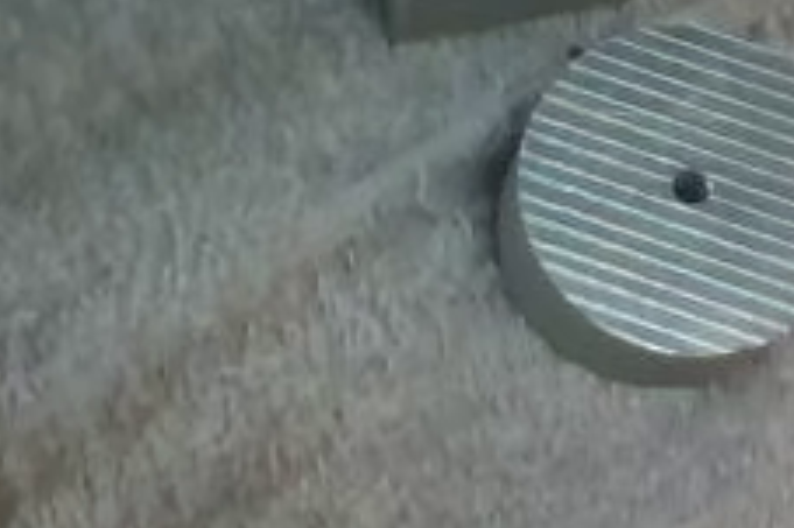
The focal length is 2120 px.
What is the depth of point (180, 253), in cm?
32.9
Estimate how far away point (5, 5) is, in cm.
34.0
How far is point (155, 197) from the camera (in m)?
0.331
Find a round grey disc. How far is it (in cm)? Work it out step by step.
Location: (676, 229)
Endpoints: (628, 379), (741, 41)
Span in the image = √((741 − 628)² + (379 − 41)²) = 356 px
Real span ≈ 5.2 cm
Distance = focal length × real span ÷ span in the image = 2120 × 5.2 ÷ 356 = 31.0 cm
